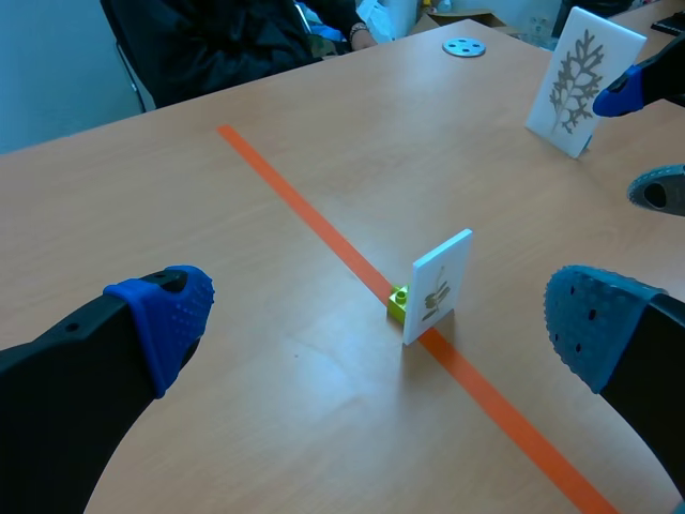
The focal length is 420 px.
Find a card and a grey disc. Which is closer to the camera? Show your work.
Card: at (441, 283), depth ≈ 32.1 cm
Grey disc: at (462, 48), depth ≈ 67.5 cm
Compare the depths: 32.1 < 67.5
Closer: card
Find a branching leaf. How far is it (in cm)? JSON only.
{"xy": [578, 80], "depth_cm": 47.7}
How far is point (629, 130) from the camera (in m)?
0.535
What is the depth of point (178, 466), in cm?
28.3
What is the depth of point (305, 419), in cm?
30.4
